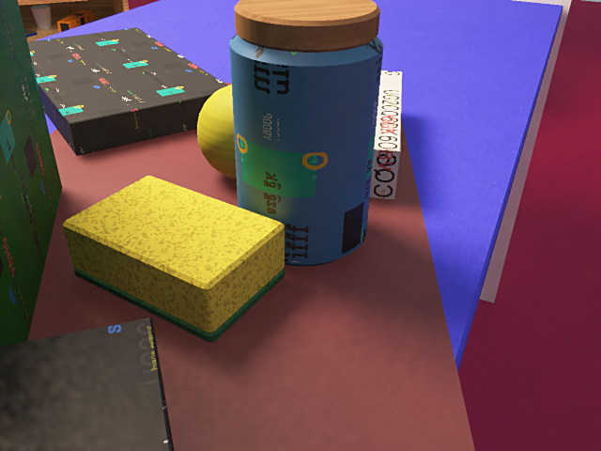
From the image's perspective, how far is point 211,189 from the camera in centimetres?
42.8

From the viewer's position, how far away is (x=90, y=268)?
1.065ft

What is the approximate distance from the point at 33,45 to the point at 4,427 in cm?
57.1

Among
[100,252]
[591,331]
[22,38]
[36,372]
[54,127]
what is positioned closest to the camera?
[36,372]

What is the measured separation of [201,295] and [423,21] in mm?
717

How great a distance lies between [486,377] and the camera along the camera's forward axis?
113.3cm

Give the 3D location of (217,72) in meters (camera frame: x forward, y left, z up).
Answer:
(0.653, 0.094, 0.172)

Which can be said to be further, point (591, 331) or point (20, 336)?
point (591, 331)

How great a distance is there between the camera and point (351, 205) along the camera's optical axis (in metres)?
0.33

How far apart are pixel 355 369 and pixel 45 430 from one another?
155 millimetres

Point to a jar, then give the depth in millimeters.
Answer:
(307, 119), 293 millimeters

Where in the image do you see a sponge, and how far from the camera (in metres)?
(177, 255), 0.295 metres

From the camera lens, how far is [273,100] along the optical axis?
29.1 centimetres

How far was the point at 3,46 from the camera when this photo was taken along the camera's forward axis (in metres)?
0.31

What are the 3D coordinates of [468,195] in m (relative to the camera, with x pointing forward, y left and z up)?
(0.427, -0.124, 0.022)

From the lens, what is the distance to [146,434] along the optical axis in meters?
0.16

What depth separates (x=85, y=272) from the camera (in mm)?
329

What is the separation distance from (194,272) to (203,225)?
43mm

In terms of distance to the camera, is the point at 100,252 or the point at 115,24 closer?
the point at 100,252
